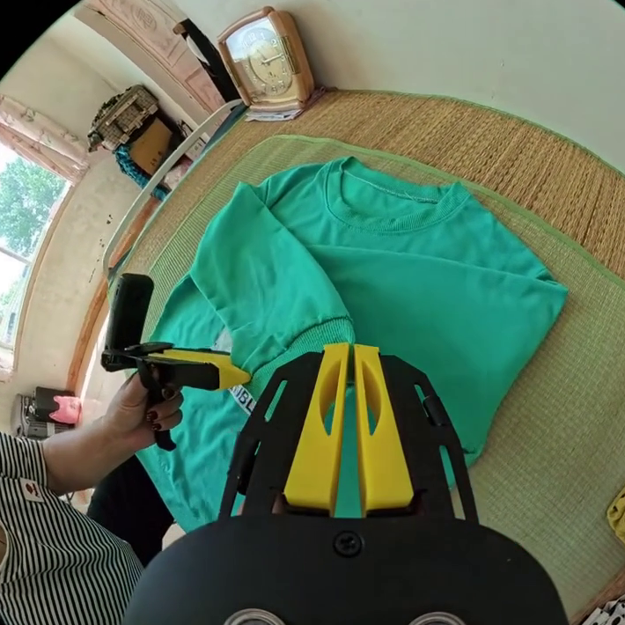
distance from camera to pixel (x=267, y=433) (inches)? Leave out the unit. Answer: 2.8
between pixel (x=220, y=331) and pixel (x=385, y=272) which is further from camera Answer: pixel (x=220, y=331)
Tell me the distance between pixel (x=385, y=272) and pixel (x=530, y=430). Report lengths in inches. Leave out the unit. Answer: 11.1
